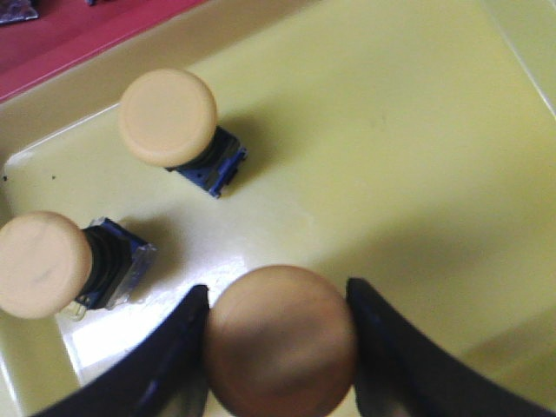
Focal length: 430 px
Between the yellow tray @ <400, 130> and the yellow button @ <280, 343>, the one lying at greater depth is the yellow tray.
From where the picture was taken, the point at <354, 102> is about 24.2 cm away.
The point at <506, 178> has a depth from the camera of 22.8 cm.
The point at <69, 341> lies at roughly 22.8 cm from the camera.
